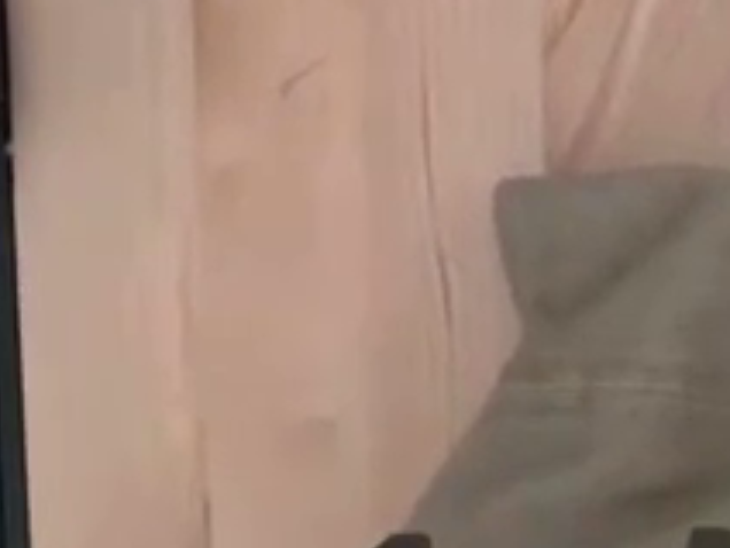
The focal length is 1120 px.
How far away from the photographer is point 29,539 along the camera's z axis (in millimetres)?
321

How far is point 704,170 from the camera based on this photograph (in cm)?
23.7

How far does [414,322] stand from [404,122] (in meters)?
0.050

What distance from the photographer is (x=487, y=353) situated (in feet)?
0.909

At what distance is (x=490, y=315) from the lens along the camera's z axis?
0.277 metres

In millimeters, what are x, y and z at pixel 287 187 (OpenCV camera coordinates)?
(-19, -22, 296)

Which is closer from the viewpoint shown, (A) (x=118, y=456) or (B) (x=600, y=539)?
(B) (x=600, y=539)

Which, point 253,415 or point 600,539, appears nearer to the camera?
point 600,539

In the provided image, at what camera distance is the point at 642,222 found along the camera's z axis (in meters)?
0.237

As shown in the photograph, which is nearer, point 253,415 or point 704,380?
point 704,380

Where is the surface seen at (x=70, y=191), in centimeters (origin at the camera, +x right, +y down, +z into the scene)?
(-8.0, -2.2, 31.8)

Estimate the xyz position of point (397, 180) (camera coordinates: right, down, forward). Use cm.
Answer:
(0.9, -2.3, 28.6)

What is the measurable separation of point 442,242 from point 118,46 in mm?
105

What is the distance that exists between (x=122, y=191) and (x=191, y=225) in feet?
0.075

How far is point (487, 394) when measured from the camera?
0.907 ft

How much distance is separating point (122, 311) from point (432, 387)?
0.090 metres

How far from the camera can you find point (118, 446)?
31.2 cm

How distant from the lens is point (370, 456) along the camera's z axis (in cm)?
28.7

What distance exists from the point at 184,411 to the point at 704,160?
150 millimetres

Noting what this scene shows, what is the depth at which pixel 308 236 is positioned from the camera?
29.4 centimetres

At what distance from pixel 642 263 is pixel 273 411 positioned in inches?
4.38
